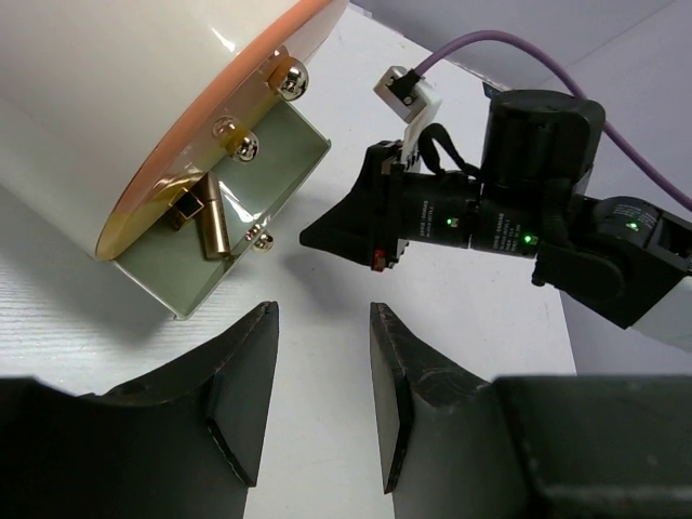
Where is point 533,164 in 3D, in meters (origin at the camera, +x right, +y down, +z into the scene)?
(0.130, -0.065, 0.279)

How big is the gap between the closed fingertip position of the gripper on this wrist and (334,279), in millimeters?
329

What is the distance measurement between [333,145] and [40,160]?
384 millimetres

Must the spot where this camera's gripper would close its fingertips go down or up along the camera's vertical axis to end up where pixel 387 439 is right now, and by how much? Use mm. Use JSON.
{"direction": "down", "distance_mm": 23}

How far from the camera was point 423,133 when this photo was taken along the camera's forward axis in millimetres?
327

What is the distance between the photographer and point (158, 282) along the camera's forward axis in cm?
28.3

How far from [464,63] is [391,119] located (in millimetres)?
300

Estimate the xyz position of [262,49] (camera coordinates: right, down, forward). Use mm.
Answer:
(-33, -92, 181)

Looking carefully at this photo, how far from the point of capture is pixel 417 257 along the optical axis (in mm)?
565

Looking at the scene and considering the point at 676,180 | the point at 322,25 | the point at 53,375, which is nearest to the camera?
the point at 322,25

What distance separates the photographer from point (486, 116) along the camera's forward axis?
768mm

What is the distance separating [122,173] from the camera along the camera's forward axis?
184 millimetres

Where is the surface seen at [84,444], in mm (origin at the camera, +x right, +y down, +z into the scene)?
(-27, 20, 45)

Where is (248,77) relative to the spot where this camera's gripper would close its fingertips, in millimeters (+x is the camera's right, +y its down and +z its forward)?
(-35, -100, 39)

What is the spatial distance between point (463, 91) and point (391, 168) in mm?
523

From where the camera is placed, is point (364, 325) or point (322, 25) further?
point (364, 325)

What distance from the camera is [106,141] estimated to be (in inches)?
6.84

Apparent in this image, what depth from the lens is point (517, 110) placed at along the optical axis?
0.265 meters

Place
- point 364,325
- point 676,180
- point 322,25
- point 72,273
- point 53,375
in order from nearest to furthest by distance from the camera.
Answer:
1. point 322,25
2. point 53,375
3. point 72,273
4. point 364,325
5. point 676,180

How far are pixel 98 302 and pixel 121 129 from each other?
0.709 ft

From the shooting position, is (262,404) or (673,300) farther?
(673,300)

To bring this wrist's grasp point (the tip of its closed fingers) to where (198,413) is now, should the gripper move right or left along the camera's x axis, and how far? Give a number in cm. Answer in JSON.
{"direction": "left", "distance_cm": 1.8}

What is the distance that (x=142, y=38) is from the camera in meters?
0.161

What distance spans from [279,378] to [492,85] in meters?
0.712

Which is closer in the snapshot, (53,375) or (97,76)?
(97,76)

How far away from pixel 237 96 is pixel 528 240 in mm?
225

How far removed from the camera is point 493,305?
0.633 m
